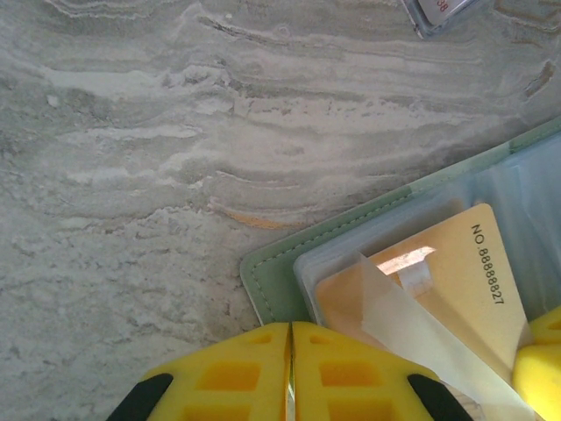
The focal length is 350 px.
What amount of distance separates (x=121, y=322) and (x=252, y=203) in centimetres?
4.5

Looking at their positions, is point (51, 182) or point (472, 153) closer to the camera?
point (51, 182)

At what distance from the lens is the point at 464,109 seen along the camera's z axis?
0.128m

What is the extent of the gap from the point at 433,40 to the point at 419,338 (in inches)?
4.14

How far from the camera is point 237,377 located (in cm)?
7.1

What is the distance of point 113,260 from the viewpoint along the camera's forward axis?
8.4cm

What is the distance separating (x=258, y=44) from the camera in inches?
4.05

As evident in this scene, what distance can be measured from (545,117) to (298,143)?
0.113 metres

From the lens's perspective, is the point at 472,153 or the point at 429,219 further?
the point at 472,153

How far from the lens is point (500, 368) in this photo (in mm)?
99

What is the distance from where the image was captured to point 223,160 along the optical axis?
96 millimetres

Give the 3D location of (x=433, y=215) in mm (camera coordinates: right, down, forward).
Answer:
(46, 1, 105)

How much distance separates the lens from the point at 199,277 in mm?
90

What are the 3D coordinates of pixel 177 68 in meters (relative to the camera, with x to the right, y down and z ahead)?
(-0.030, -0.039, 0.094)

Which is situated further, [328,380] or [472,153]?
[472,153]

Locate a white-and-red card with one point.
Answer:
[443,10]

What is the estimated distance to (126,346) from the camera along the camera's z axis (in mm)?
83

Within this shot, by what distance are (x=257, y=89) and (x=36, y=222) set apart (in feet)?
0.219
